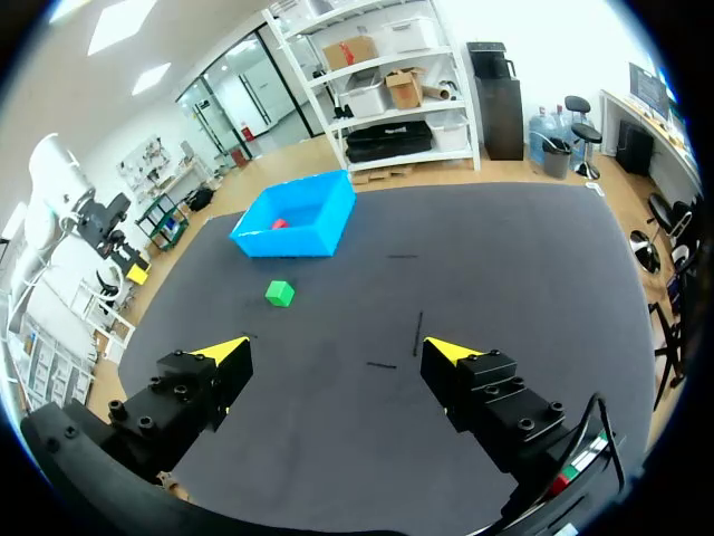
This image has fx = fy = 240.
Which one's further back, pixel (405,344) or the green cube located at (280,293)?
The green cube located at (280,293)
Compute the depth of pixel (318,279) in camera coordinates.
Around 38.4 centimeters
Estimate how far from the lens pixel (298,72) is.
Around 134.0 centimeters
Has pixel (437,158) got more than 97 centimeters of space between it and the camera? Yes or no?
Yes
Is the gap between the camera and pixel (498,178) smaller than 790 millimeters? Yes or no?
No
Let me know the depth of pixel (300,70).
Around 133.8 centimeters
